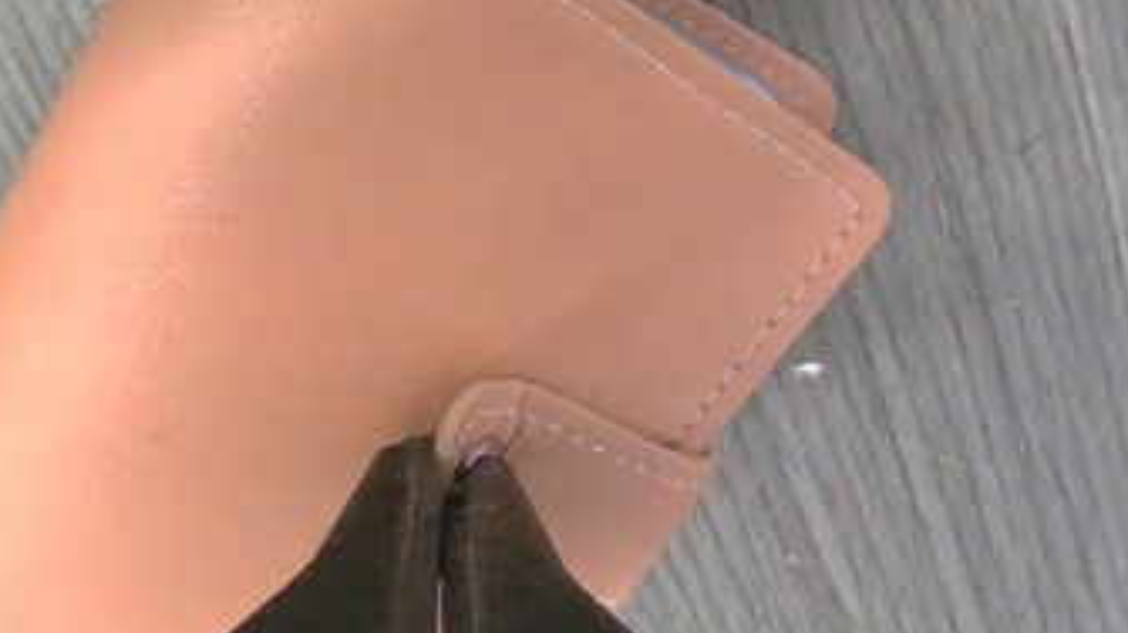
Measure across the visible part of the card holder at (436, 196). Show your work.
True span ≈ 7.7 cm
Edge pixels: (14, 183), (653, 558)
Span in the image = √((653 - 14)² + (558 - 183)²) = 741 px
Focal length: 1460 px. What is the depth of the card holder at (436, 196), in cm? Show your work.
Depth = focal length · true span / span in the image = 1460 · 7.7 / 741 = 15.2 cm
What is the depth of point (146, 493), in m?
0.151
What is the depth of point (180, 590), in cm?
15.5
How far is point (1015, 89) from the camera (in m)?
0.164
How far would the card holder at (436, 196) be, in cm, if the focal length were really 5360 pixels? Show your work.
Depth = focal length · true span / span in the image = 5360 · 7.7 / 741 = 55.7 cm
